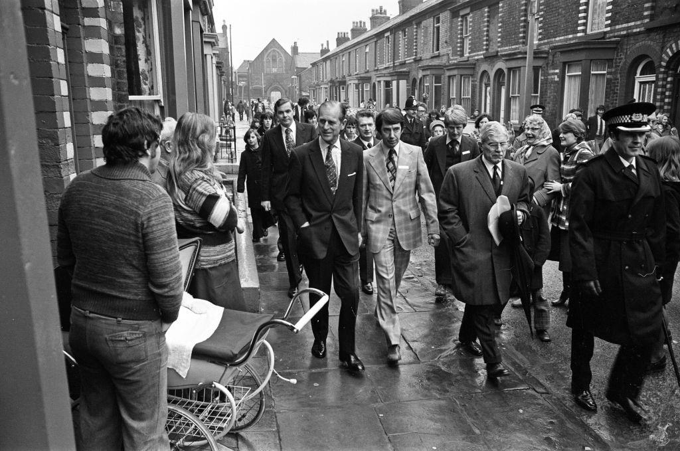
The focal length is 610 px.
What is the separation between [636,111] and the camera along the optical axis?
4.00m

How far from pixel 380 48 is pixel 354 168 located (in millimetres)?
44180

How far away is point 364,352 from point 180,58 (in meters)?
4.96

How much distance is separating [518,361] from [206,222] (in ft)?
9.48

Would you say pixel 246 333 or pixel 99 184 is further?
pixel 246 333

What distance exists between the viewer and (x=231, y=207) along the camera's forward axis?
3766 millimetres

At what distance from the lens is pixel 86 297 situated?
2.64 metres

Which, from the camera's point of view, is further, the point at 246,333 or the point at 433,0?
the point at 433,0

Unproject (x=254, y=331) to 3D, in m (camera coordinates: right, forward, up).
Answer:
(-0.46, 3.27, -0.57)

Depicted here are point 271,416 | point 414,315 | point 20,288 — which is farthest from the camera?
point 414,315

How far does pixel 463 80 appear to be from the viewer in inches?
1181

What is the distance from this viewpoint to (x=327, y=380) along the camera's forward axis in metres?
4.57

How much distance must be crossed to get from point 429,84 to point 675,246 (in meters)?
30.5

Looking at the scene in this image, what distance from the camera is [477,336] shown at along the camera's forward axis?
510 centimetres

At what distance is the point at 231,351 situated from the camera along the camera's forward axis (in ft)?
10.0

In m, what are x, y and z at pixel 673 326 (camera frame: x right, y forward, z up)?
(3.19, 5.80, -0.97)

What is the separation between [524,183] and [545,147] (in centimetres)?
149

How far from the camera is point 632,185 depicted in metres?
4.11

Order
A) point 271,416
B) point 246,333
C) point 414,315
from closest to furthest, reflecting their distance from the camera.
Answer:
point 246,333 → point 271,416 → point 414,315

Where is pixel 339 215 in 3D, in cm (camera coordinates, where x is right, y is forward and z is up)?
(0, 472, 8)

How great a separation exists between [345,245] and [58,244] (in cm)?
233

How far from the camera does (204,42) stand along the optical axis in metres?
18.8
